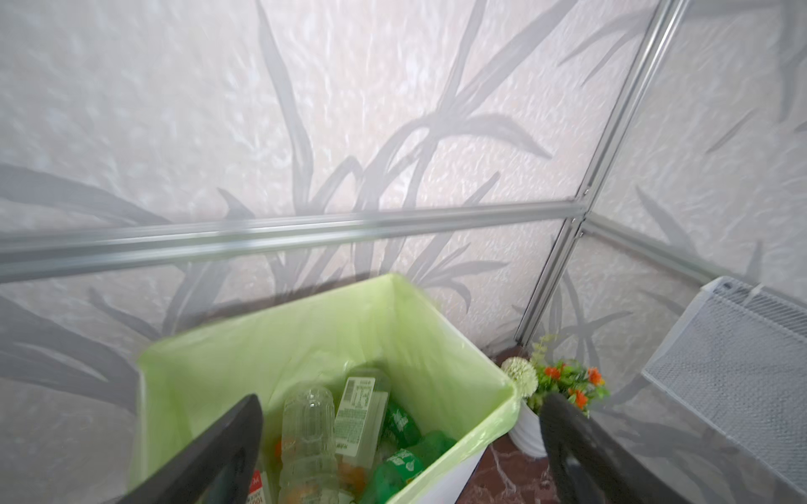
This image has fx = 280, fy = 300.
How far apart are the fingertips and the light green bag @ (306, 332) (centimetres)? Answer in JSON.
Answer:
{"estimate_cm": 29.0}
